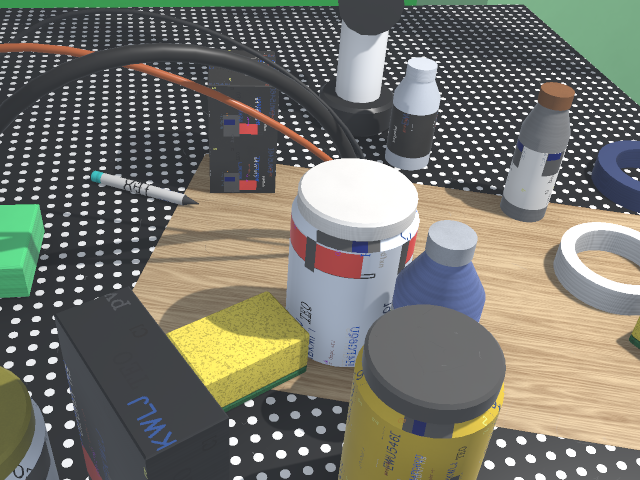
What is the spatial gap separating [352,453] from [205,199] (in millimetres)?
360

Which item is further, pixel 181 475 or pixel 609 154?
pixel 609 154

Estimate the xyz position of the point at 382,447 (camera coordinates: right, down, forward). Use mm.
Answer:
(33, 109, 380)

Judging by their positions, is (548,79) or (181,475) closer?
(181,475)

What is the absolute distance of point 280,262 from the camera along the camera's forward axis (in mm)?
639

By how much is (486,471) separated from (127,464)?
27.1cm

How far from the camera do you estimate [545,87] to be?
25.70 inches

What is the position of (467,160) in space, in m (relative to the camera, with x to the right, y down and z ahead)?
(0.162, -0.087, 0.800)

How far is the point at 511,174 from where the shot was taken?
70.1cm

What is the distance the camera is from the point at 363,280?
0.488m

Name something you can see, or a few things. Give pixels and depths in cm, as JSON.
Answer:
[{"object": "jar", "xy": [347, 252], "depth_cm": 47.3}]

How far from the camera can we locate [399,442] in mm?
370

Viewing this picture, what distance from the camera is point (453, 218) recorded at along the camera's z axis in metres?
0.711

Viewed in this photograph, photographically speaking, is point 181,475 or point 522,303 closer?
point 181,475

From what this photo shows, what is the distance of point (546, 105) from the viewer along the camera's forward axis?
64.9 cm

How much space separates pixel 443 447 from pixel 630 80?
2088mm

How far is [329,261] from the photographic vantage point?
482mm

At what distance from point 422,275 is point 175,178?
1.180 ft
